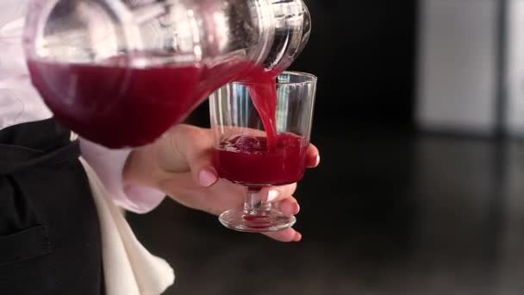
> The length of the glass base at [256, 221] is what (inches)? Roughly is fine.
Approximately 2 inches
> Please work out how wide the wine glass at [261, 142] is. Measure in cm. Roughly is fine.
Approximately 7 centimetres
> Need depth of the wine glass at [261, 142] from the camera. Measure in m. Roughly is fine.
Approximately 0.80 metres
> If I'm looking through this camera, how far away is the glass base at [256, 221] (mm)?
Approximately 816 millimetres
